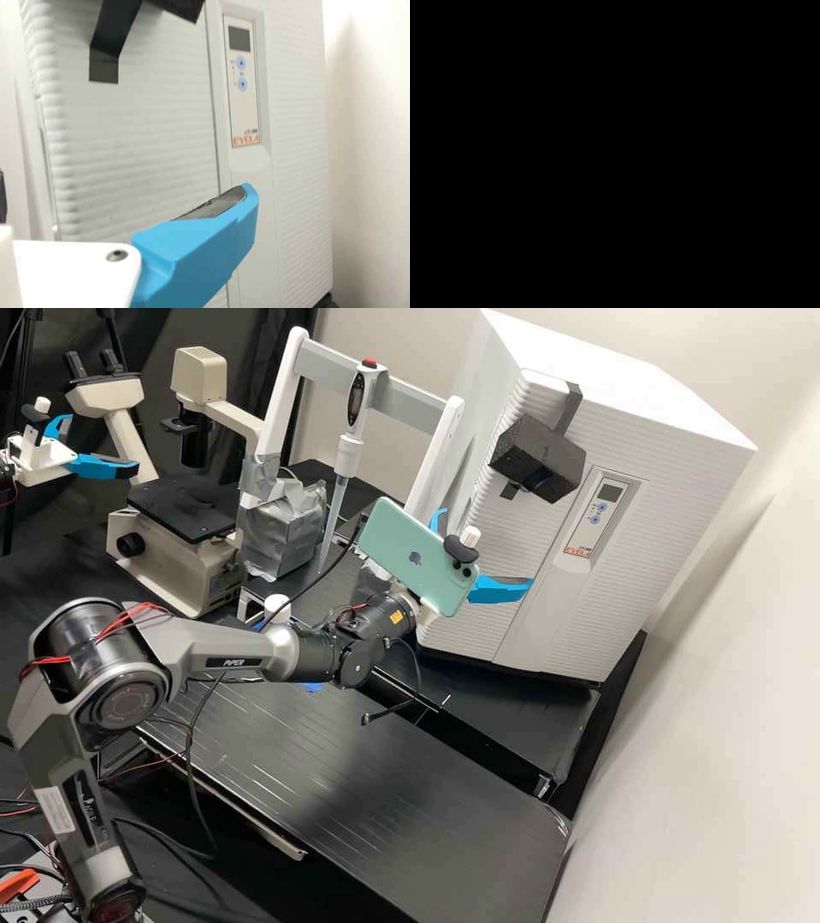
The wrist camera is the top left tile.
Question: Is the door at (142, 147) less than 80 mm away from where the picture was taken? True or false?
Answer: false

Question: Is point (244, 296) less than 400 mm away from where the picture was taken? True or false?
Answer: true

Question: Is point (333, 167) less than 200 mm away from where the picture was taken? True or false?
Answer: false

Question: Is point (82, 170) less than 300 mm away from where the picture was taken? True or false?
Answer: true

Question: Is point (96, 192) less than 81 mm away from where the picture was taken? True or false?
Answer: false

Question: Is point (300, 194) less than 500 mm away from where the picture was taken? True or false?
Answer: true

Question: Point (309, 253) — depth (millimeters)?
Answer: 273 mm

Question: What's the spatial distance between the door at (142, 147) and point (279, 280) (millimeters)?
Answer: 174 mm

